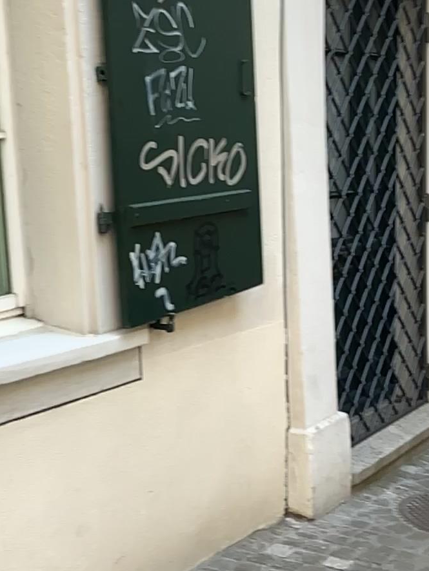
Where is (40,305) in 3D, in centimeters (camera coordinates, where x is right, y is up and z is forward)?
(-54, -6, 318)

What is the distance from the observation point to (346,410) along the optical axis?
15.5 ft

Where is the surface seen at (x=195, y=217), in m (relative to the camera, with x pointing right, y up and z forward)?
(-0.06, 0.22, 3.41)

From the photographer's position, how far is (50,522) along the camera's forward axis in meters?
2.99

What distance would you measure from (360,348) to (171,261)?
5.61ft

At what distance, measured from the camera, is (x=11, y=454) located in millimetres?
2845

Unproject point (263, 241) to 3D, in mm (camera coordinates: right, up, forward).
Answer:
(186, 165, 3934)

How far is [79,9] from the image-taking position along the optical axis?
296 centimetres

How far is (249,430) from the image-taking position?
3.92m

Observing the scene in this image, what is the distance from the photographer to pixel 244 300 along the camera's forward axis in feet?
12.7

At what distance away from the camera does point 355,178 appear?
4.54 metres

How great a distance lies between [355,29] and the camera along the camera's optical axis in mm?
4484

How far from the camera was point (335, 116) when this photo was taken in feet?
14.1
